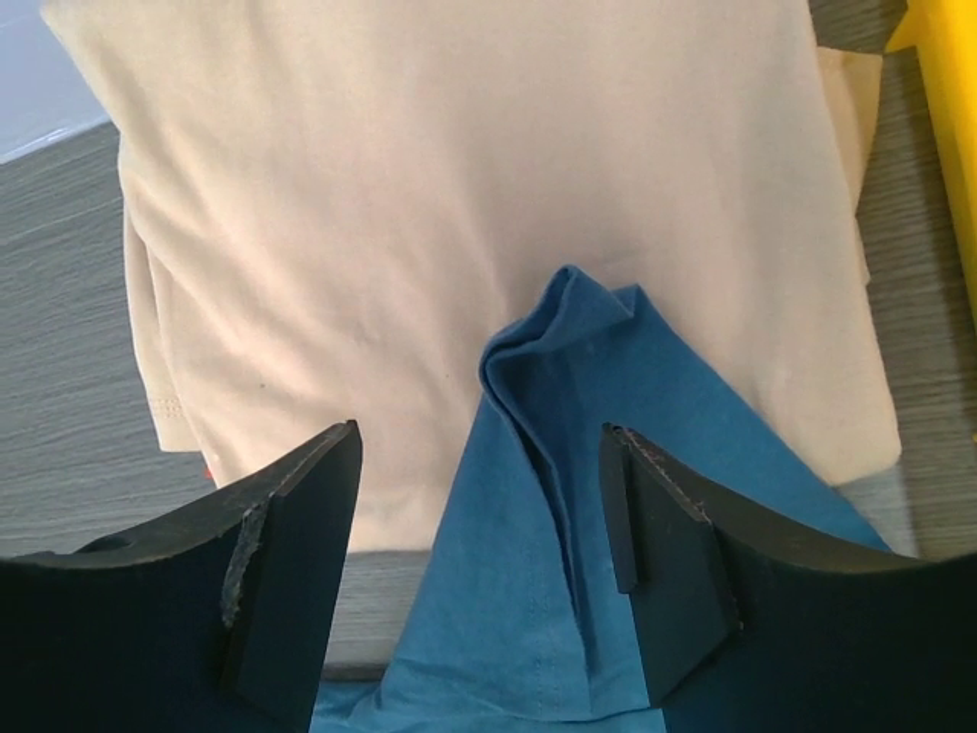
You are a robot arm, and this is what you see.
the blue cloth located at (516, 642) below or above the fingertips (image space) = below
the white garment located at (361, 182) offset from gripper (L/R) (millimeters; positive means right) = -42
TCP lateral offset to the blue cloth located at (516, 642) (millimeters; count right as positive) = 12
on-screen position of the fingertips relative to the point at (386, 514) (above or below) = above
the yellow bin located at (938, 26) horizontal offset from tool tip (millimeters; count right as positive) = 123
